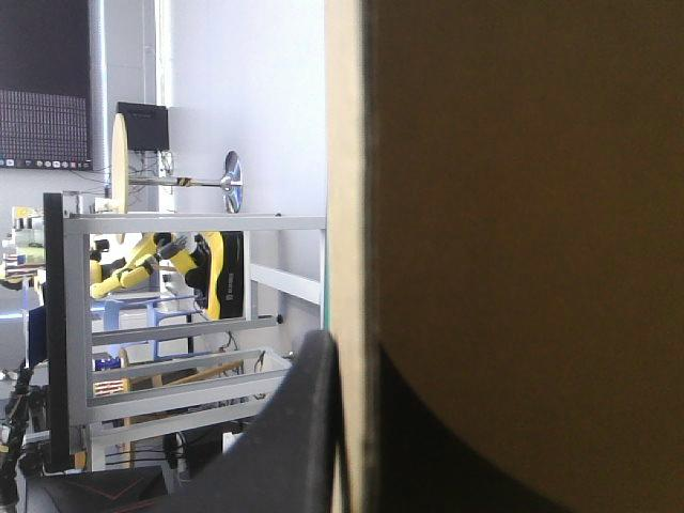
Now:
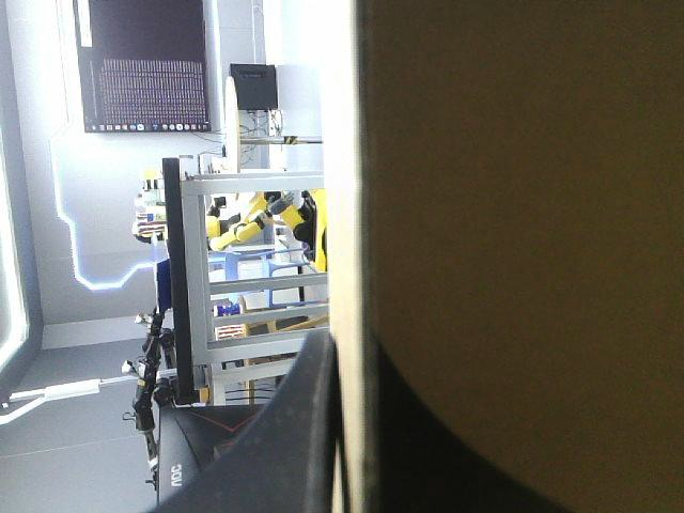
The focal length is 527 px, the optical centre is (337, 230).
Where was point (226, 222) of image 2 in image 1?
[108, 267]
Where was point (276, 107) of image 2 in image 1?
[167, 148]
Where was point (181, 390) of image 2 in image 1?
[53, 455]
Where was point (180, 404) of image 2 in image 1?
[50, 472]
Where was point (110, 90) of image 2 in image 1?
out of view
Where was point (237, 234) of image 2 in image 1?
[122, 280]
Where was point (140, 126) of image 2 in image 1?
[10, 161]
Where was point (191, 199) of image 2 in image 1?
[75, 238]
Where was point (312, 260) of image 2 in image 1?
[205, 307]
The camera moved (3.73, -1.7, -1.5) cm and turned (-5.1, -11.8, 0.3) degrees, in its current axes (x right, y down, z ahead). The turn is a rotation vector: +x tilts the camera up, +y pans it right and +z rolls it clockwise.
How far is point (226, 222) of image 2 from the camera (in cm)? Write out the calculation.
Same point in image 1: (108, 267)
Lens distortion: small
Without the rotation = (108, 267) rotated by (5.1, 11.8, -0.3) degrees = (228, 220)
Disparity in x = 228 − 226 = 2 px, too small to triangulate
Estimated depth ≈ 423.2 cm
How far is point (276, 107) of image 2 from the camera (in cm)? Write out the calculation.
Same point in image 1: (167, 148)
Lens distortion: small
Without the rotation = (167, 148) rotated by (5.1, 11.8, -0.3) degrees = (279, 104)
Disparity in x = 279 − 276 = 3 px, too small to triangulate
Estimated depth ≈ 518.0 cm
